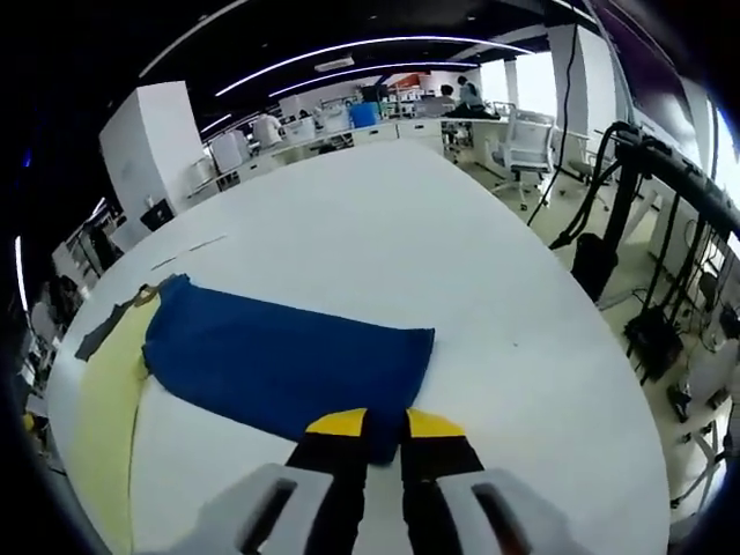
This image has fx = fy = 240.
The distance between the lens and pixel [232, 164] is 72.5 in.
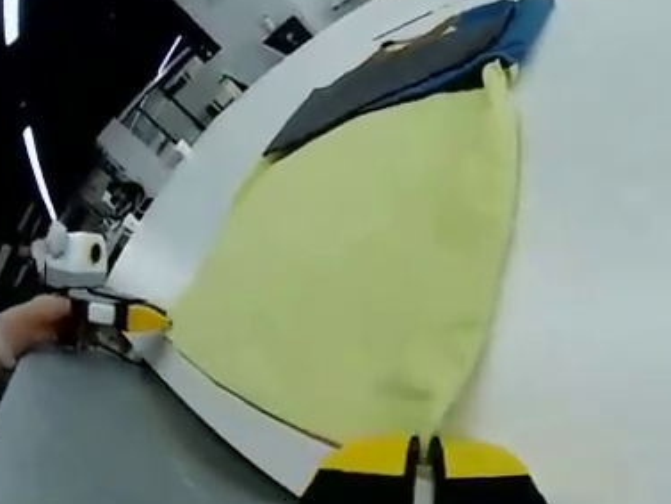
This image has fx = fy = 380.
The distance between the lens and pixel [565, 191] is 5.2 in.
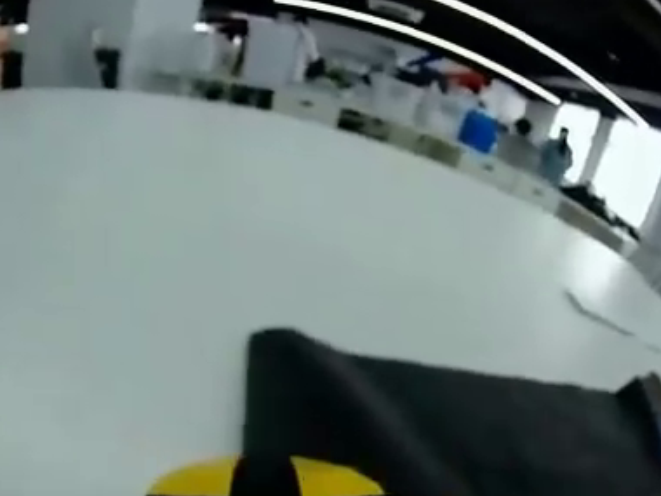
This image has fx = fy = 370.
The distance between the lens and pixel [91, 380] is 4.5 in.
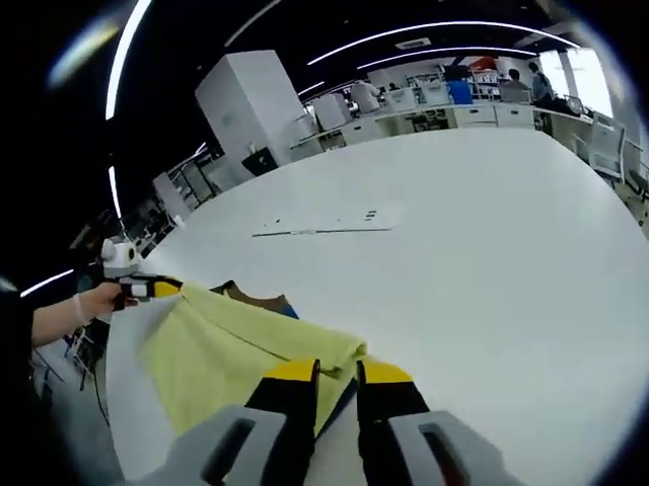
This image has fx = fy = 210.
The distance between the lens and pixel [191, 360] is 7.6 in.
